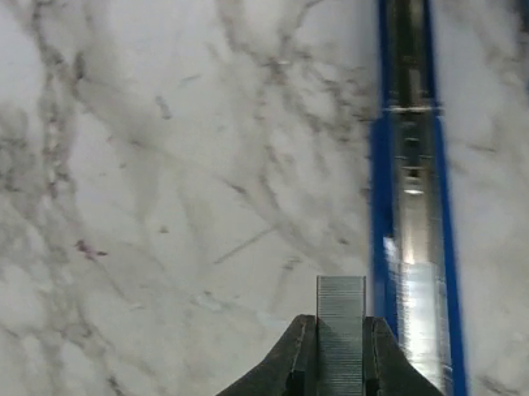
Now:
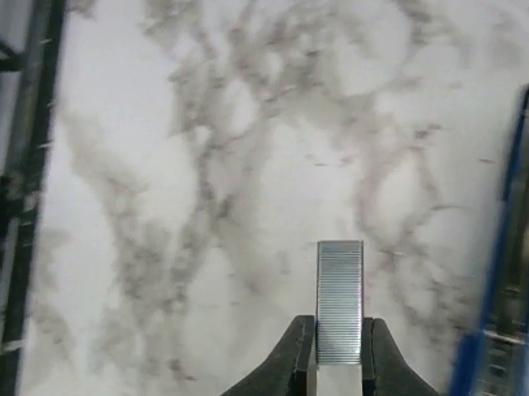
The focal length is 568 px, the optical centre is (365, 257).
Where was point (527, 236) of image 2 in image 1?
[411, 4]
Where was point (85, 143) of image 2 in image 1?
out of view
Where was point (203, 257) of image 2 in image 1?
[74, 127]
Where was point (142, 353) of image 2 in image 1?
[42, 245]
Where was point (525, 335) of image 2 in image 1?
[432, 101]
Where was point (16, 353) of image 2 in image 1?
out of view
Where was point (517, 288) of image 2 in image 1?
[413, 59]
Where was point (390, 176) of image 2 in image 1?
out of view
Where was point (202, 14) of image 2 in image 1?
out of view
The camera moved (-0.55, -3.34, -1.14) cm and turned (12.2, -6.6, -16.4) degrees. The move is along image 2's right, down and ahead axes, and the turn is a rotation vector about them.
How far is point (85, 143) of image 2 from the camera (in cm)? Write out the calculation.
Same point in image 1: out of view, so can't triangulate
Depth ≈ 32.3 cm
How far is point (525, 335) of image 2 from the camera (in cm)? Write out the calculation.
Same point in image 1: (432, 101)
Lens distortion: small
Without the rotation = (432, 101) rotated by (-12.2, 6.6, 16.4) degrees = (520, 256)
Parallax in y = 256 - 335 = -79 px
Pixels from centre = 256 - 257 = -1 px
Depth = (focal length * move down - pixels from centre * move ahead) / parallax = (568 * (-3.34) - (-1) * (-1.14)) / (-79) = (-1897.12 - 1.14) / (-79) = -1898.26 / (-79) = 24.0 cm
